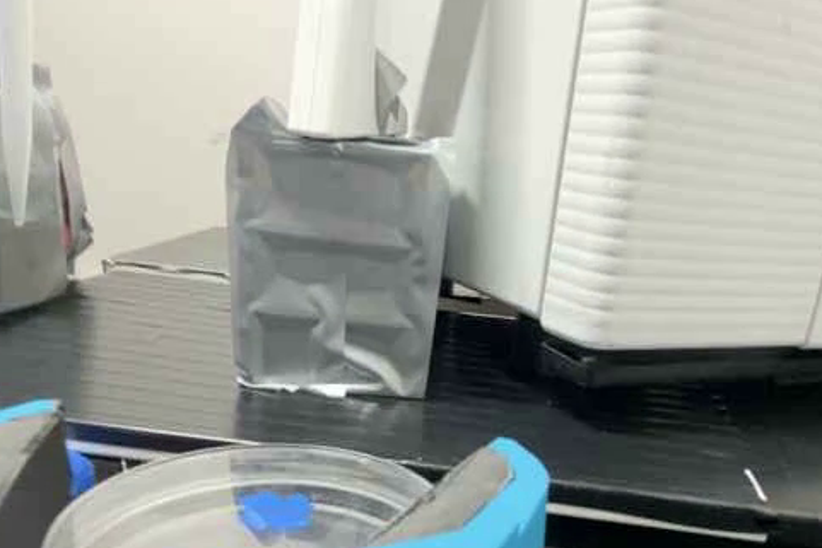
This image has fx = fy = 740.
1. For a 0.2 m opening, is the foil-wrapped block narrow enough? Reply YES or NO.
YES.
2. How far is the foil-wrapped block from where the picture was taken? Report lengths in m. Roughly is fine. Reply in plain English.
It's about 0.33 m away.
